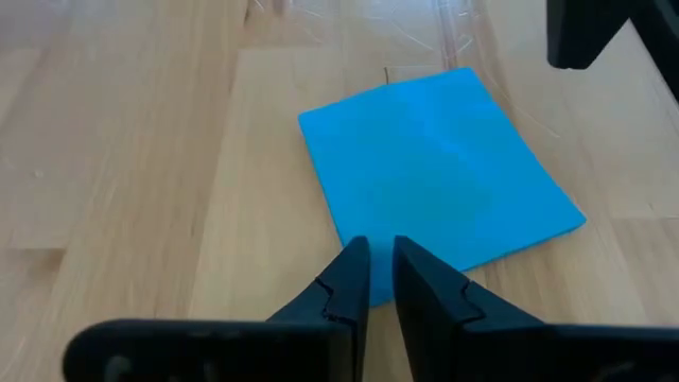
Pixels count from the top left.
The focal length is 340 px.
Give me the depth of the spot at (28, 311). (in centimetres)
Roughly 10.9 centimetres from the viewpoint.
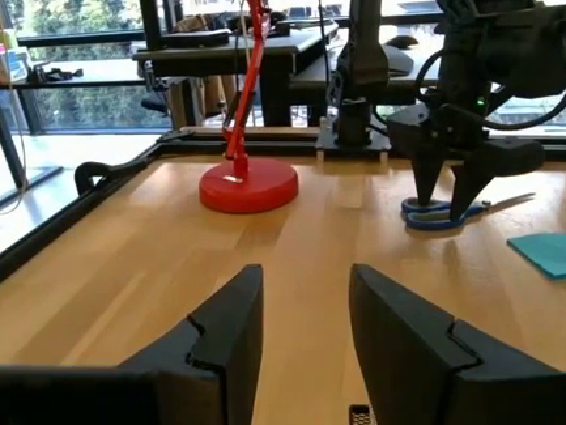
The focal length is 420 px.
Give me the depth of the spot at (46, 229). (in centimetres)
Roughly 54.6 centimetres from the viewpoint.
